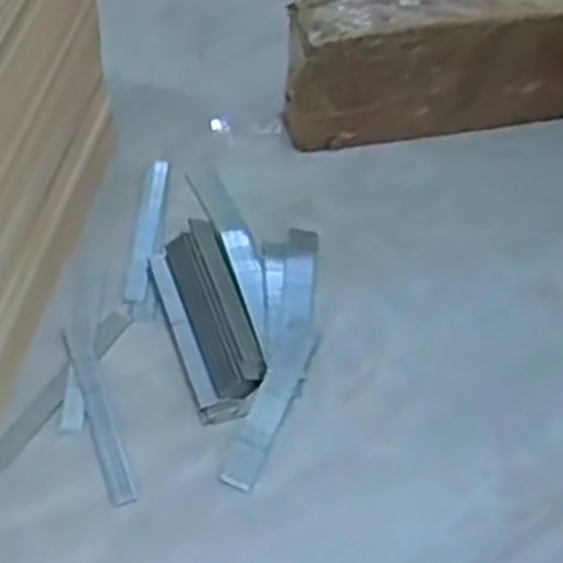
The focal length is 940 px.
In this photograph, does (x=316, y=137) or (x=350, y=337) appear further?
(x=316, y=137)

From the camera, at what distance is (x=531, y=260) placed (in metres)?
0.60

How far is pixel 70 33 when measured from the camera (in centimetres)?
52.5

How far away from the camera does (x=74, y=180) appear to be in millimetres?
573

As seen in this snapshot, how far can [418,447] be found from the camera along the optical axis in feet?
1.71

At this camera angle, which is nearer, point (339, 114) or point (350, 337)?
point (350, 337)

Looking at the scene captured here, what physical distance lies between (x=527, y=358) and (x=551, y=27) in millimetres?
212

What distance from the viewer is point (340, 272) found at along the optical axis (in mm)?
591

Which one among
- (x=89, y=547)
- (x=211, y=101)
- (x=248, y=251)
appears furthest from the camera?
(x=211, y=101)

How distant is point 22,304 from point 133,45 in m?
0.26

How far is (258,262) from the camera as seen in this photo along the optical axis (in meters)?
0.59

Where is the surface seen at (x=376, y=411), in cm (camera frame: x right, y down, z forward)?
(5.3, 7.3, 52.6)

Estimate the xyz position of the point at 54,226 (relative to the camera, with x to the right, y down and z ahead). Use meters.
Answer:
(-0.136, -0.033, 0.555)

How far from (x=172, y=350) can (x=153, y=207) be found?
0.11 m

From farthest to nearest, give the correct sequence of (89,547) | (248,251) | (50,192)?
(248,251)
(50,192)
(89,547)

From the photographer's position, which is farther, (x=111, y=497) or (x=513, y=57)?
(x=513, y=57)

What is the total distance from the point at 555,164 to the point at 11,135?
1.241ft

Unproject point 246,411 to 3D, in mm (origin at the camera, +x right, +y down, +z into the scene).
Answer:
(-20, 73, 526)

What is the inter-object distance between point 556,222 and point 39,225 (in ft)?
1.09

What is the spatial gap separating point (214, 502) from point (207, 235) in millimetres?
175

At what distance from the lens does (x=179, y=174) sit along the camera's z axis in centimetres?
63.0

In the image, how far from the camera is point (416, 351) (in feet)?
1.81

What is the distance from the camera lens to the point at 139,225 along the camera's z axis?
0.60m
